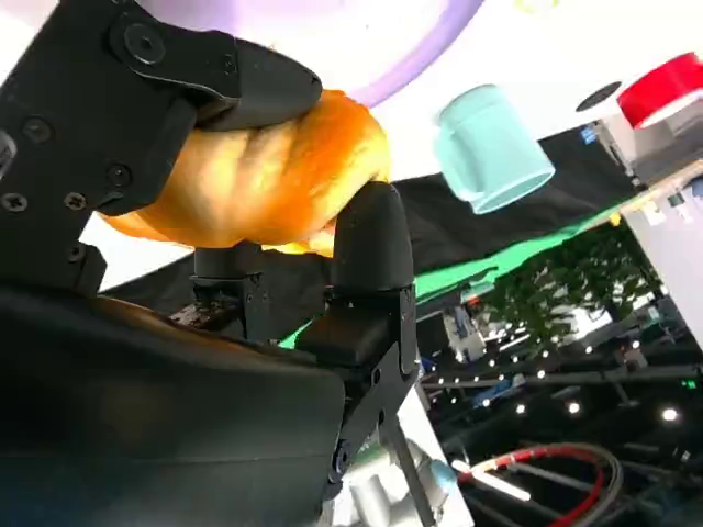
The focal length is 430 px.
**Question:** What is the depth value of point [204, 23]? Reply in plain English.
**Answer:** From where the picture was taken, point [204, 23] is about 193 millimeters away.

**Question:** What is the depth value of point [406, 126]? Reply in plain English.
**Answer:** From where the picture was taken, point [406, 126] is about 397 millimeters away.

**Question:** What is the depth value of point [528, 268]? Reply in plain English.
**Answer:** From where the picture was taken, point [528, 268] is about 4031 millimeters away.

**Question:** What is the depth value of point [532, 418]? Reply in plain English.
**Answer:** From where the picture was taken, point [532, 418] is about 5294 millimeters away.

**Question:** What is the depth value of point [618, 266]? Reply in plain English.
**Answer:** From where the picture was taken, point [618, 266] is about 3538 millimeters away.

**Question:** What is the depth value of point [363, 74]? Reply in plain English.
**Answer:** From where the picture was taken, point [363, 74] is about 268 millimeters away.

